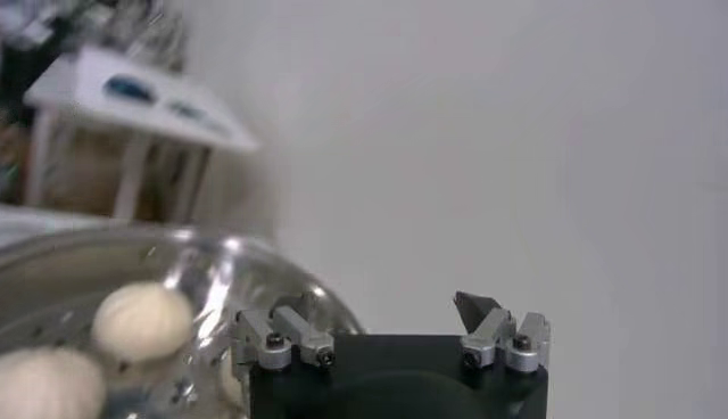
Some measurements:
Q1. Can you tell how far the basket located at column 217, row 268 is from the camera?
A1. Approx. 40.8 cm.

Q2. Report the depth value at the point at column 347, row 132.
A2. Approx. 70.4 cm.

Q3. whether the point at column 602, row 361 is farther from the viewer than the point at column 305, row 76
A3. No.

